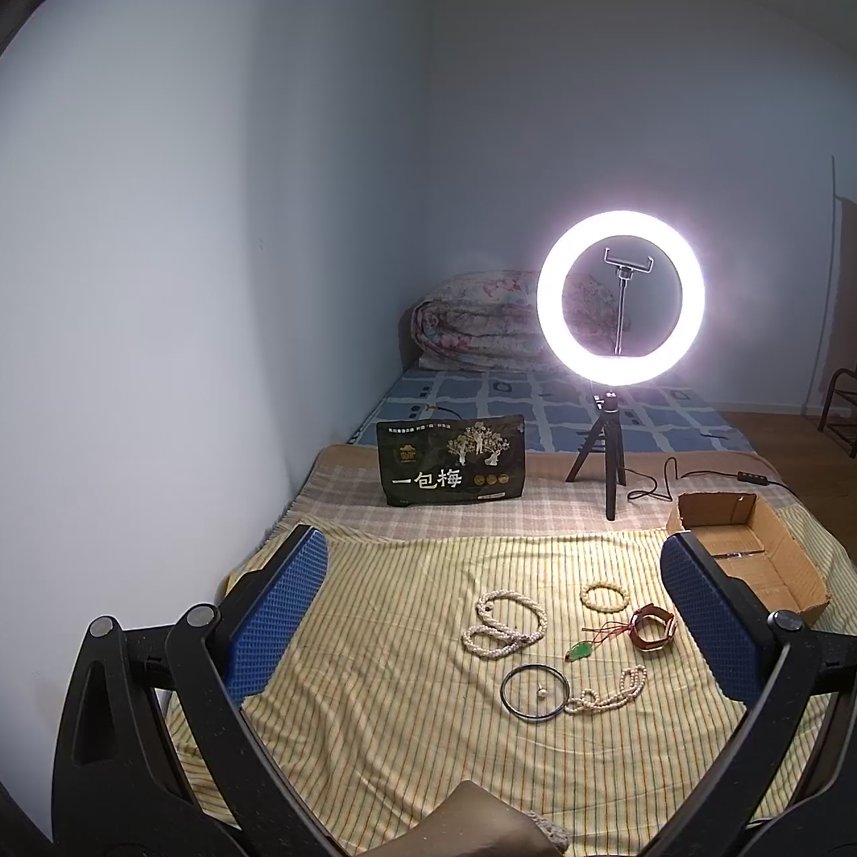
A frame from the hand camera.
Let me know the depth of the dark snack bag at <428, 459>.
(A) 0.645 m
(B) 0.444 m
A
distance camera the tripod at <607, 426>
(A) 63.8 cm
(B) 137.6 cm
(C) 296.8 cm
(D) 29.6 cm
A
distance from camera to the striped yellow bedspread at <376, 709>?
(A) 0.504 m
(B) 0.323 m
B
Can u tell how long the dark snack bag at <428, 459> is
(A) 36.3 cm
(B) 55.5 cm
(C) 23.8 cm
C
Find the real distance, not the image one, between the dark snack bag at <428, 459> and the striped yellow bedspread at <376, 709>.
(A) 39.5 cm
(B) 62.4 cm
A
